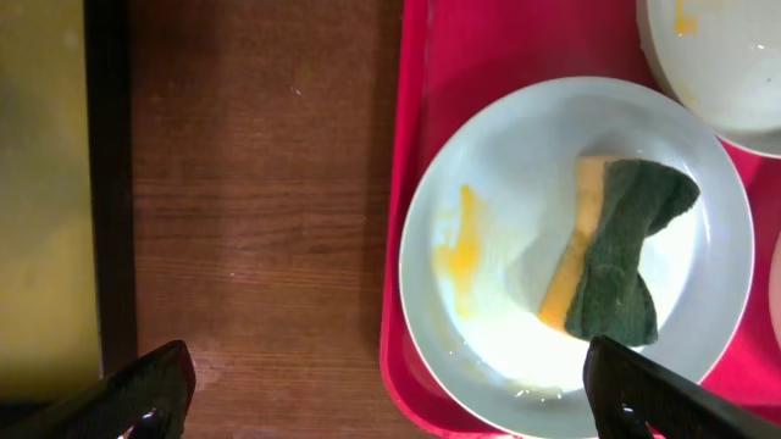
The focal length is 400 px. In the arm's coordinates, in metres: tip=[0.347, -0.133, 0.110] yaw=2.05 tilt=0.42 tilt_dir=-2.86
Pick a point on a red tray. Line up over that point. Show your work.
Red tray: pixel (483, 46)
Spot straight below the gripper: (371, 273)
Offset right in the picture ≈ 0.059 m
Offset up in the picture ≈ 0.120 m
Picture right, in the arm's axes = (cos(yaw), sin(yaw)) = (cos(2.05), sin(2.05)) = (-0.461, 0.887)
Picture up, in the arm's axes = (-sin(yaw), cos(yaw)) = (-0.887, -0.461)
Move = offset right × picture right + offset up × picture up = 0.059 × (-0.461, 0.887) + 0.120 × (-0.887, -0.461) = (-0.134, -0.003) m
Target = tip + move = (0.347, -0.133) + (-0.134, -0.003) = (0.213, -0.136) m
Length of the move = √((-0.134)² + (-0.003)²) = 0.134 m
Lined up before the move (within 0.02 m)? 0.134 ≥ 0.02, so no
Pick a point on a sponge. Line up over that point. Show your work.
Sponge: pixel (636, 193)
Spot straight below the gripper: (371, 273)
Offset right in the picture ≈ 0.124 m
Offset up in the picture ≈ 0.044 m
Picture right, in the arm's axes = (cos(yaw), sin(yaw)) = (cos(2.05), sin(2.05)) = (-0.461, 0.887)
Picture up, in the arm's axes = (-sin(yaw), cos(yaw)) = (-0.887, -0.461)
Move = offset right × picture right + offset up × picture up = 0.124 × (-0.461, 0.887) + 0.044 × (-0.887, -0.461) = (-0.096, 0.090) m
Target = tip + move = (0.347, -0.133) + (-0.096, 0.090) = (0.251, -0.043) m
Length of the move = √((-0.096)² + 0.090²) = 0.132 m
Lined up before the move (within 0.02 m)? 0.132 ≥ 0.02, so no
